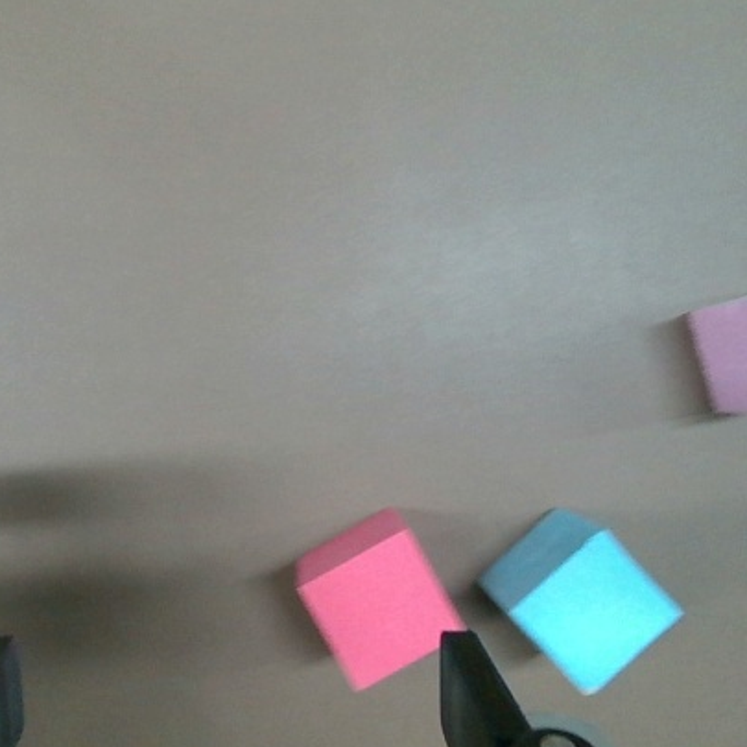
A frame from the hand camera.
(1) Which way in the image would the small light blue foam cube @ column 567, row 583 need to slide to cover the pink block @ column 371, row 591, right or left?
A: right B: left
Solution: B
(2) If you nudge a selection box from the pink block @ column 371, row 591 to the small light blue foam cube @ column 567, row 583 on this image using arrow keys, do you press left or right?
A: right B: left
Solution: A
